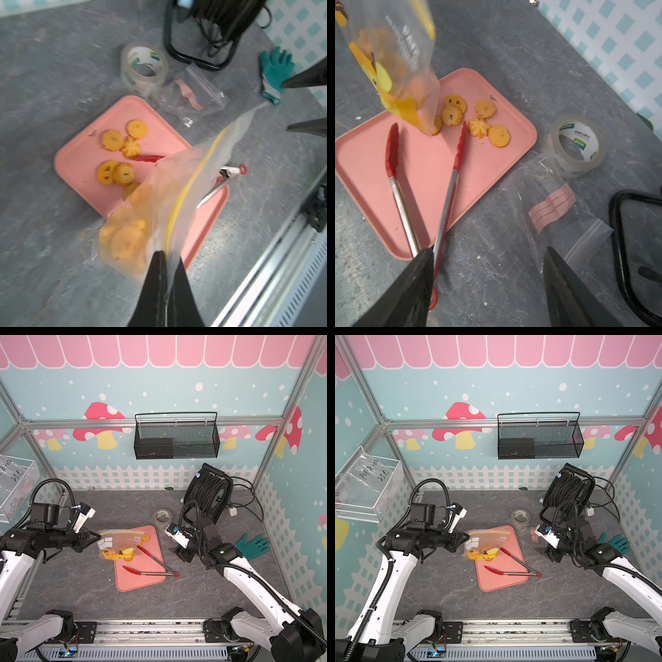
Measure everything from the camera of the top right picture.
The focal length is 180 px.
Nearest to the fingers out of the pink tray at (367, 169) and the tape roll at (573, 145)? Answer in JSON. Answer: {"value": "pink tray"}
